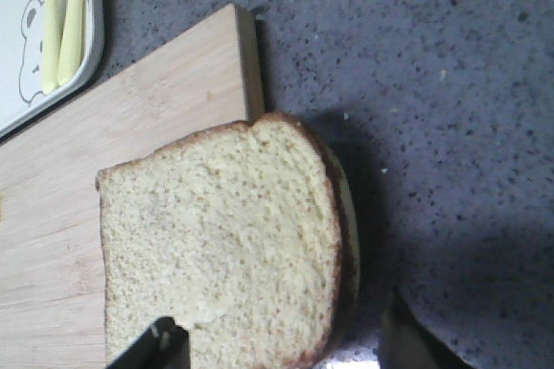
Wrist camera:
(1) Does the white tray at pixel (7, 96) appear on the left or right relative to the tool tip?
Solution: Going by the photo, left.
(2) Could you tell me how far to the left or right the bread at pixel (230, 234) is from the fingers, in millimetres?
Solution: Roughly 21 millimetres left.
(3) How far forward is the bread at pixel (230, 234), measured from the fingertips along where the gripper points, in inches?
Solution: 3.4 inches from the fingertips.
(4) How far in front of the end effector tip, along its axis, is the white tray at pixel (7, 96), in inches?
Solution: The white tray at pixel (7, 96): 12.9 inches.
